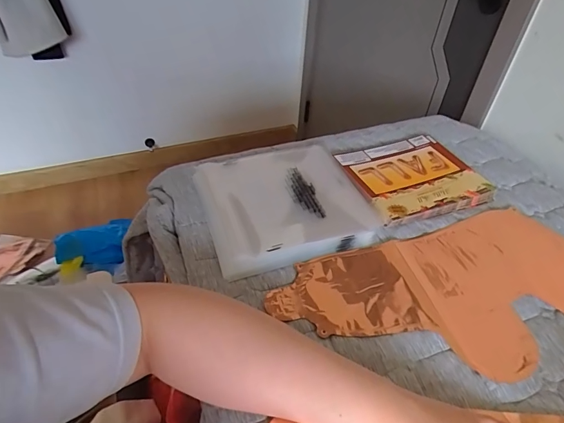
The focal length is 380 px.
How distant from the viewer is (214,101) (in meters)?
1.538

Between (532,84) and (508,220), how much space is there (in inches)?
17.71

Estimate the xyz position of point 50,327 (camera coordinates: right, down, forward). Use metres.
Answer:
(-0.174, 0.088, 0.286)

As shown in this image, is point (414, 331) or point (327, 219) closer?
point (414, 331)

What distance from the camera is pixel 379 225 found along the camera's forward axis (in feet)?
1.711

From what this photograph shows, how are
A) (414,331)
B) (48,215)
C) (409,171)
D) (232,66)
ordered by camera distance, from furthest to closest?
(48,215) → (232,66) → (409,171) → (414,331)

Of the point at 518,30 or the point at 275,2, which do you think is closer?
the point at 518,30

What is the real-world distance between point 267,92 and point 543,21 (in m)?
1.020

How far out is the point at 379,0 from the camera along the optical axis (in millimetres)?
1408

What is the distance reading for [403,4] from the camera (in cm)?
146.4

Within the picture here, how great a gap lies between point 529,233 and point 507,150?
0.731 ft

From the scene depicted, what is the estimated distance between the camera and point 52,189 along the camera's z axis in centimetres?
149.6

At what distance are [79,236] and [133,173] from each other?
43.0cm

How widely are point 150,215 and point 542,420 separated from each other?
1.624 feet

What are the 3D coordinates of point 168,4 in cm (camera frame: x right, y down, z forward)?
(-27.5, -50.2, 92.2)

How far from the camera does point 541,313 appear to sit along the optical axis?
441 millimetres

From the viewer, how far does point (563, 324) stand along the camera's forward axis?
43.1cm

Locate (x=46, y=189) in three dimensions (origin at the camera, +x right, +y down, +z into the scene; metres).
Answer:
(-0.922, -0.084, 1.485)

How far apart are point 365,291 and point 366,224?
0.351ft

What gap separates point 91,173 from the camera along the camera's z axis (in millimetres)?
1543

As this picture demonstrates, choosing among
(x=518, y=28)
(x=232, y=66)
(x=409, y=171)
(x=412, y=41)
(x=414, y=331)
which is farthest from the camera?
(x=412, y=41)

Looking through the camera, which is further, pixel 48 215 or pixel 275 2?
pixel 48 215

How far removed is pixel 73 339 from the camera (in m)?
0.296
